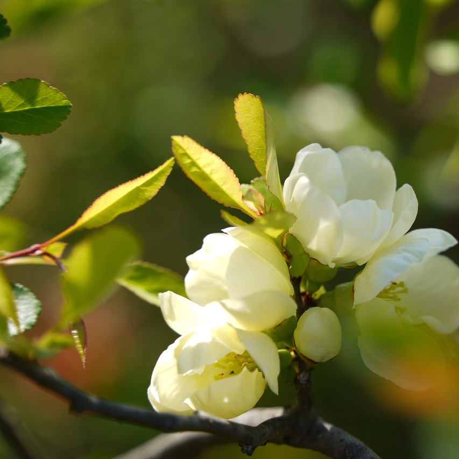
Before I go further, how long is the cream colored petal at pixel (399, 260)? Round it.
1 inch.
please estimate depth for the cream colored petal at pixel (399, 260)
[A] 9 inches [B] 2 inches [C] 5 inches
A
